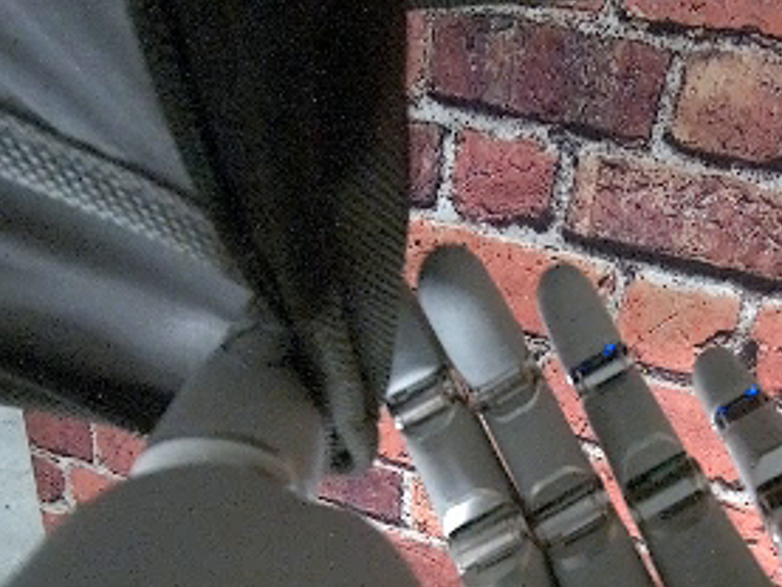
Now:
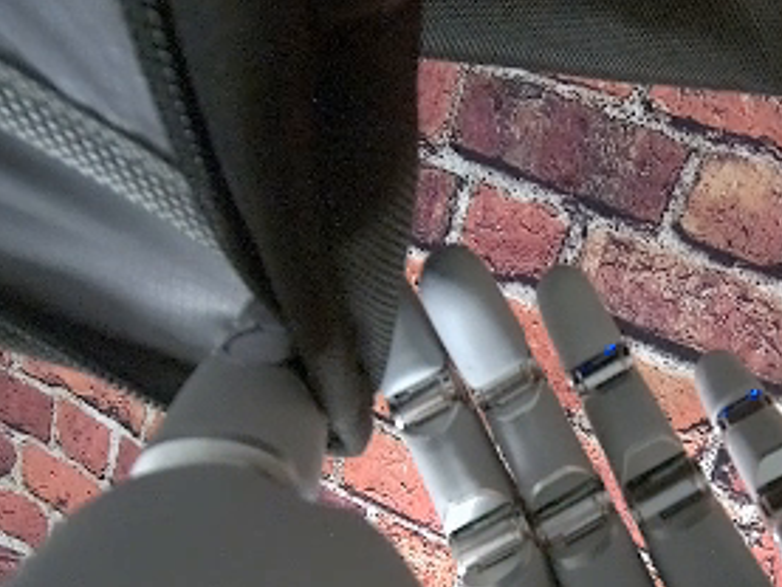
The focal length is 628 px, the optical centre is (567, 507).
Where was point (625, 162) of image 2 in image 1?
[607, 79]
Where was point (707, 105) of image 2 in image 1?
[684, 4]
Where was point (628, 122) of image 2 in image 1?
[605, 37]
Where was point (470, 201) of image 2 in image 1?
[456, 149]
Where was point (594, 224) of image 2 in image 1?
[584, 150]
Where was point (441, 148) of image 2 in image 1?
[420, 99]
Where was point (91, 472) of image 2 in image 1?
hidden
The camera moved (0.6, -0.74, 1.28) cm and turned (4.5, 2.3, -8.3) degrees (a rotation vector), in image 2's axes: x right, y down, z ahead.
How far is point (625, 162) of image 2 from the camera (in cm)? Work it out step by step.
Same point in image 1: (607, 79)
Lens distortion: small, but non-square pixels can throw off triangulation
Estimated depth ≈ 45.3 cm
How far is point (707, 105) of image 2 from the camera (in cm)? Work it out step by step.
Same point in image 1: (684, 4)
Lens distortion: small, but non-square pixels can throw off triangulation
Estimated depth ≈ 43.4 cm
